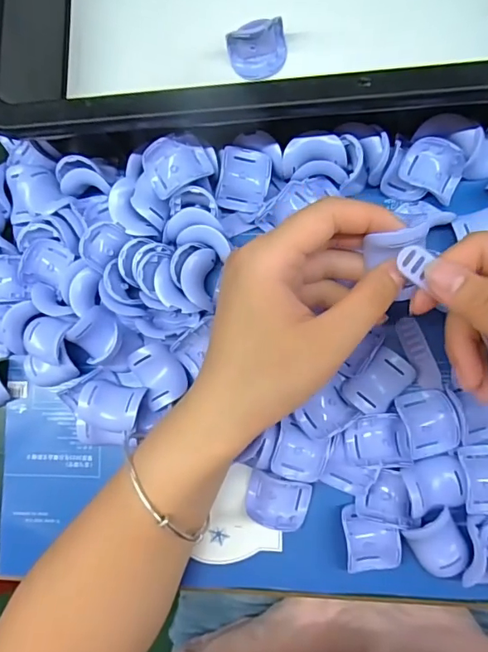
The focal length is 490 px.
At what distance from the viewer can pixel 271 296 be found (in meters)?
0.212

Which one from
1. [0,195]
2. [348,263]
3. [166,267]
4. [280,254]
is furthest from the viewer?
[0,195]

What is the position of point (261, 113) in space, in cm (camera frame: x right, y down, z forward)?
(0.9, -11.1, 25.8)

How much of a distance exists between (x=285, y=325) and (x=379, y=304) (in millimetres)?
46

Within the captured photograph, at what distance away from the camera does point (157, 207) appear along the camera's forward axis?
0.303m

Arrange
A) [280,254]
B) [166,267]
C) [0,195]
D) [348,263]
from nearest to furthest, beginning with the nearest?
[280,254] < [348,263] < [166,267] < [0,195]

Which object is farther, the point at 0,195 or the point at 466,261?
the point at 0,195

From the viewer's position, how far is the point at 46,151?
320mm

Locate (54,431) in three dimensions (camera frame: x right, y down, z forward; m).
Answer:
(-0.127, 0.071, 0.328)

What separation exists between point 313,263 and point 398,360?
86mm

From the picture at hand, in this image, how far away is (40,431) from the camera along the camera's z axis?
0.330m

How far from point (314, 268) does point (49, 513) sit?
23.6 cm

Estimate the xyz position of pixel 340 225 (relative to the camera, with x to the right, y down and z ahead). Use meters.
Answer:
(0.043, -0.045, 0.221)

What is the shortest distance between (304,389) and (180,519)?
94mm

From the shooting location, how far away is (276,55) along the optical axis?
1.066 ft

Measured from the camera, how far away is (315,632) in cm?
34.9

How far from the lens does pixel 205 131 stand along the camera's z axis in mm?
298

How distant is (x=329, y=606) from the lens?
1.211 ft

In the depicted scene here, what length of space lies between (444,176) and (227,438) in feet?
0.689

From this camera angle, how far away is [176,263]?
29.4cm

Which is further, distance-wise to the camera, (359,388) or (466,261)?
(359,388)

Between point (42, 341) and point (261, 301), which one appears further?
point (42, 341)

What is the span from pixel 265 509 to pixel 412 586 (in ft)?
0.317
